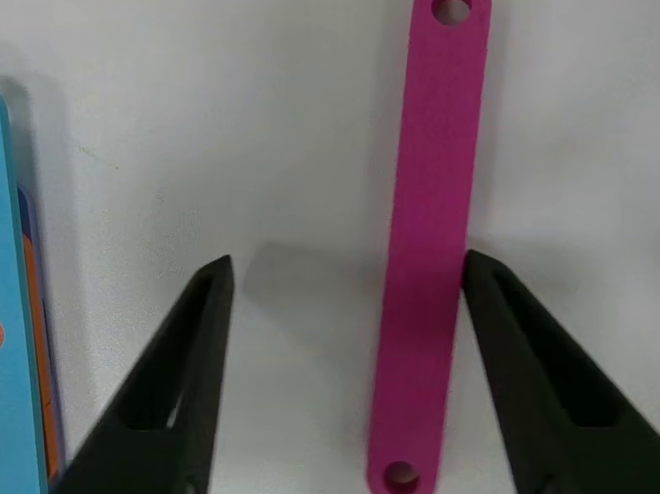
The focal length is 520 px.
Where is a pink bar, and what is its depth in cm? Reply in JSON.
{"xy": [445, 46], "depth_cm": 12.5}
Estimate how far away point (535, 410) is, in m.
0.092
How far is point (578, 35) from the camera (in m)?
0.127
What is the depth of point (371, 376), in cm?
13.4
